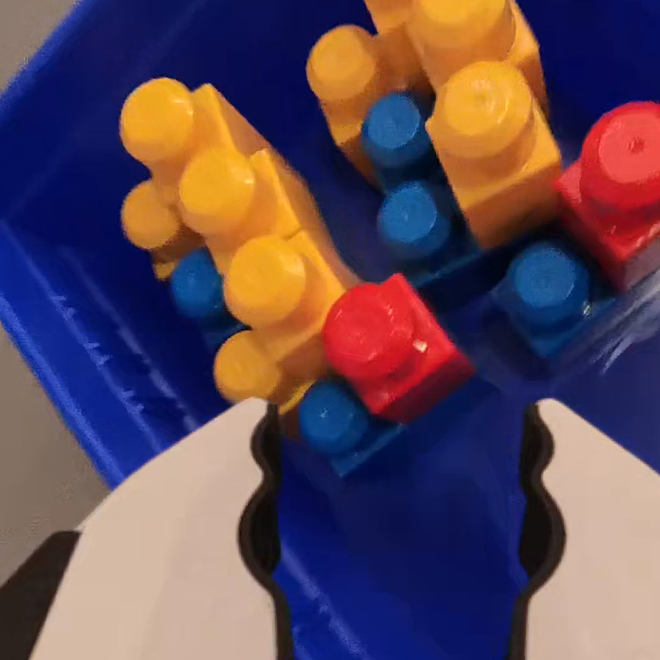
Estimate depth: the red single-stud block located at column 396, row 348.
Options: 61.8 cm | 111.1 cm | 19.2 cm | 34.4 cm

19.2 cm

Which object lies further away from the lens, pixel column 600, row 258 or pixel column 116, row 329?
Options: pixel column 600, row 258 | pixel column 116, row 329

pixel column 116, row 329

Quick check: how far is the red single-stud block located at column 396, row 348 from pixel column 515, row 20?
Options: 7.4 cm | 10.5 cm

10.5 cm

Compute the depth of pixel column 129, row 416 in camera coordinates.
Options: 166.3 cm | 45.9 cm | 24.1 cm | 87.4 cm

24.1 cm

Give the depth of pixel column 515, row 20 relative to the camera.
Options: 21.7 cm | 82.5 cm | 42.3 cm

21.7 cm

